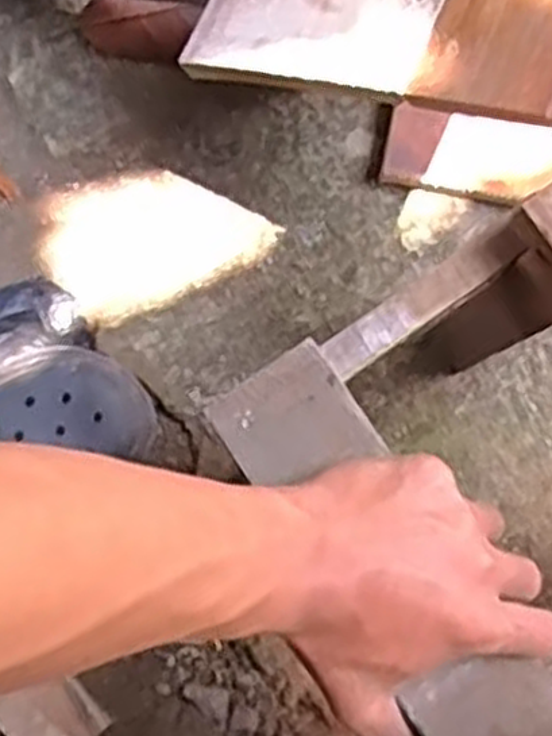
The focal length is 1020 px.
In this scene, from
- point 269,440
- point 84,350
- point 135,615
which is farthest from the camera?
point 84,350

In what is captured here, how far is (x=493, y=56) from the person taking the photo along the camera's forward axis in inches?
19.01

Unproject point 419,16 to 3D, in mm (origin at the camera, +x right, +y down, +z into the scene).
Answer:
(73, -179, 509)

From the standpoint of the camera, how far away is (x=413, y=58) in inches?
19.73

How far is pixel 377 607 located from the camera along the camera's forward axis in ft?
1.360

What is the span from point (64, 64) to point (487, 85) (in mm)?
369

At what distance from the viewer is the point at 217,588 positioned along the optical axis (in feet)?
1.108

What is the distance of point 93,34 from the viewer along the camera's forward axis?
2.375ft

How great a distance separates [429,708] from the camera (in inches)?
17.62

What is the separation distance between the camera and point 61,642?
0.884ft

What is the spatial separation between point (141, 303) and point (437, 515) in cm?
34.0

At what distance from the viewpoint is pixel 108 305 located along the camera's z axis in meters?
0.708

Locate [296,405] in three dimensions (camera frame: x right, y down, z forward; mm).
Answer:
(9, 17, 464)

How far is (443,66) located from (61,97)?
34.1cm

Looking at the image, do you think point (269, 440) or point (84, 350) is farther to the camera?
point (84, 350)

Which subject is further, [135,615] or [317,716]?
[317,716]

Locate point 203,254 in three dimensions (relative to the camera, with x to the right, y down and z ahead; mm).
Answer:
(-52, -80, 711)

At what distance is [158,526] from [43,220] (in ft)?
1.487

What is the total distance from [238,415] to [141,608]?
0.171 meters

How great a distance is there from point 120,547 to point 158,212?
45.9cm

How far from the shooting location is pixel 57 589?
0.265m

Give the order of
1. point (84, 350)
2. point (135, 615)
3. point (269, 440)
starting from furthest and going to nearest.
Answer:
point (84, 350) → point (269, 440) → point (135, 615)
